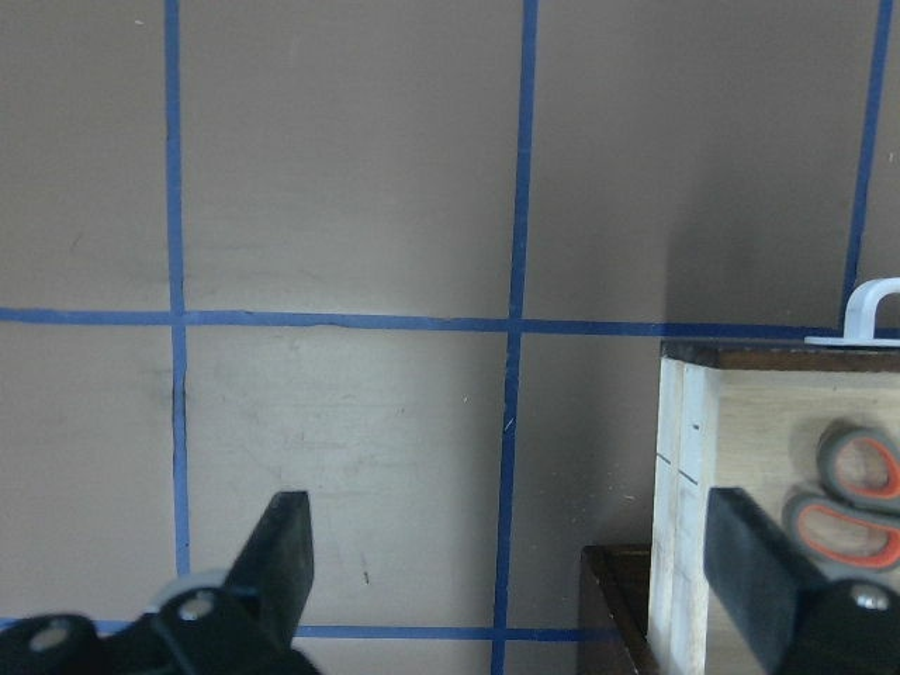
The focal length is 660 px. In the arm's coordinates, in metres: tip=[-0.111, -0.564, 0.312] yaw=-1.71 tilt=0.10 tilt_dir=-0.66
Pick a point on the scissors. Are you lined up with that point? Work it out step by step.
Scissors: at (848, 526)
Where the gripper would land: (466, 337)
Offset right in the picture: about 0.208 m
Offset up in the picture: about -0.094 m
Picture right, in the arm's axes = (cos(yaw), sin(yaw)) = (cos(-1.71), sin(-1.71)) = (-0.139, -0.990)
Picture up, in the arm's axes = (-sin(yaw), cos(yaw)) = (0.990, -0.139)
Move = offset right * picture right + offset up * picture up = 0.208 * (-0.139, -0.990) + (-0.094) * (0.990, -0.139) = (-0.122, -0.193) m
New position = tip + move = (-0.111, -0.564) + (-0.122, -0.193) = (-0.233, -0.757) m
Distance to move = sqrt((-0.122)^2 + (-0.193)^2) = 0.228 m
Lined up (within 0.02 m)? 0.228 >= 0.02, so no
